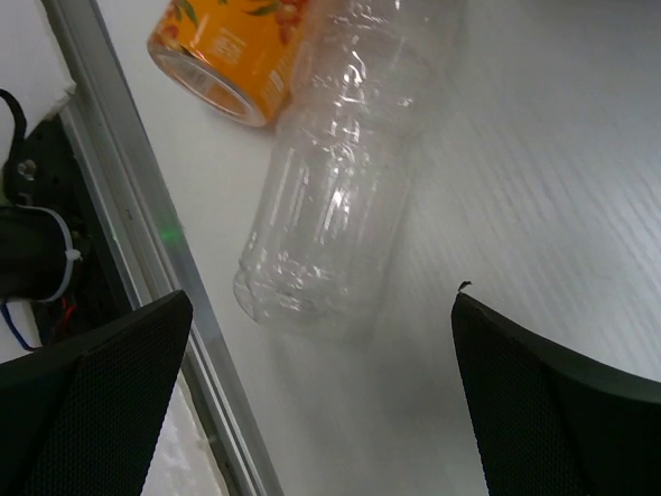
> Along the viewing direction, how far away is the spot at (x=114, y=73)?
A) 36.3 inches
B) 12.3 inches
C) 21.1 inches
B)
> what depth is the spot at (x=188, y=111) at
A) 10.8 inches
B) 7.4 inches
A)
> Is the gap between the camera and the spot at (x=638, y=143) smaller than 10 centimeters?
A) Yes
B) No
B)
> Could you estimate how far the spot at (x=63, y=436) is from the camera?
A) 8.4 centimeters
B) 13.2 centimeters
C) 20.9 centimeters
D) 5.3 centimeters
A)
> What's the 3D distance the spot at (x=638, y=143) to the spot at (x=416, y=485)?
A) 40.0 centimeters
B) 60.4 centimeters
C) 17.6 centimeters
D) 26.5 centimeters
C)
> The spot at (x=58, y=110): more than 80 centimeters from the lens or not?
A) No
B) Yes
A)
